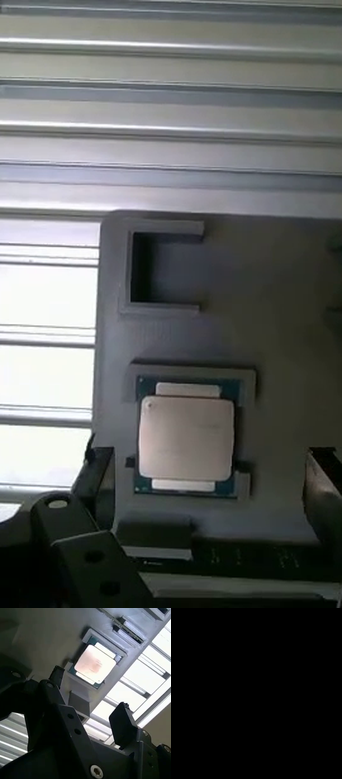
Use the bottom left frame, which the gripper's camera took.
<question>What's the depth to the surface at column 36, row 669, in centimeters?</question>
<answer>22.4</answer>
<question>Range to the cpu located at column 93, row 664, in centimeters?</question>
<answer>20.6</answer>
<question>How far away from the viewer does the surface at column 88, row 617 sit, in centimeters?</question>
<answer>19.4</answer>
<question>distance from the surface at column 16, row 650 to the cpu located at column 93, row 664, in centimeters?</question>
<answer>9.9</answer>
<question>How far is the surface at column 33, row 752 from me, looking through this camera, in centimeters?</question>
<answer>7.0</answer>
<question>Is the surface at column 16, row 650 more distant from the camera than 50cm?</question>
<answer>no</answer>
